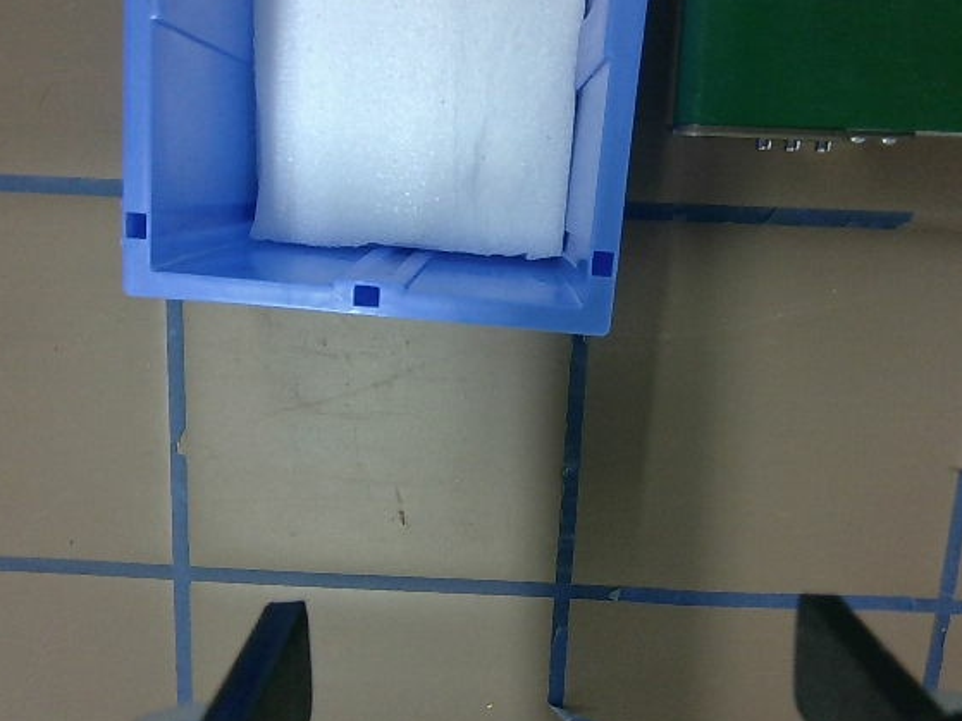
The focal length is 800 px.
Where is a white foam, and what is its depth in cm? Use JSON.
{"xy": [417, 38], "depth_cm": 40.5}
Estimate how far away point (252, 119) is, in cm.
41.8
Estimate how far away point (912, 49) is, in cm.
36.6
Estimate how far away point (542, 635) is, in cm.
50.3
